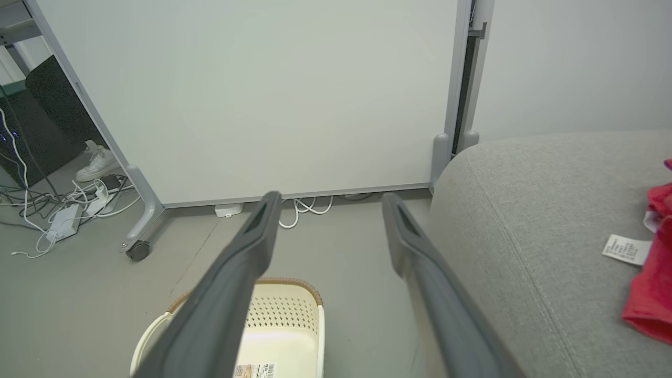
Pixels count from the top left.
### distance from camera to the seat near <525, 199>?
The distance between the camera and the seat near <525, 199> comes out to 29.6 cm.

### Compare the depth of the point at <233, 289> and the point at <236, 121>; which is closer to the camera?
Of the point at <233, 289> and the point at <236, 121>, nearest the camera position is the point at <233, 289>.

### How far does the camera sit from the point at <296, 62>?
Seen from the camera, the point at <296, 62> lies at a depth of 60.2 cm.

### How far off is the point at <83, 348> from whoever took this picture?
Relative to the camera, the point at <83, 348> sits at a depth of 57.0 cm.

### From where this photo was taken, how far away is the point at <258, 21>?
Looking through the camera, the point at <258, 21> is about 55.5 cm away.

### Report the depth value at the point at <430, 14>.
In this image, the depth of the point at <430, 14> is roughly 53.5 cm.

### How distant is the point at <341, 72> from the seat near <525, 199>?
The direct distance between the seat near <525, 199> and the point at <341, 72> works out to 47.6 cm.

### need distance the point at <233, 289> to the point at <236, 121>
The distance of the point at <233, 289> from the point at <236, 121> is about 69.9 cm.

